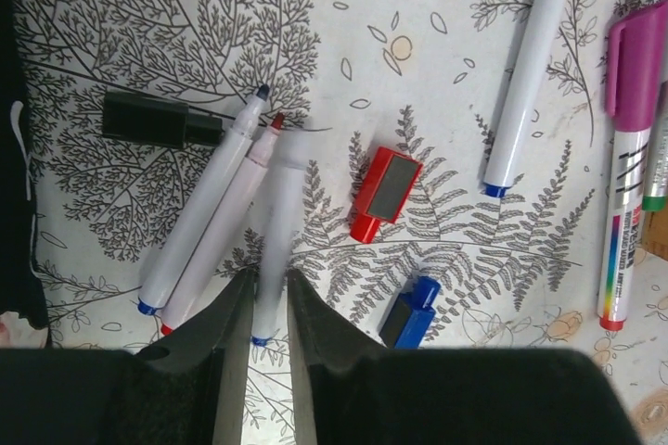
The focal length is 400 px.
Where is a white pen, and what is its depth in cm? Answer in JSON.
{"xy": [158, 278], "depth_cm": 13.5}
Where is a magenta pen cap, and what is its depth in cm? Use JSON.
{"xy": [636, 36], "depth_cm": 13.4}
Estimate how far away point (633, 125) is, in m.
0.146
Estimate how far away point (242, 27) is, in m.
0.118
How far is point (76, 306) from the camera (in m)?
0.143
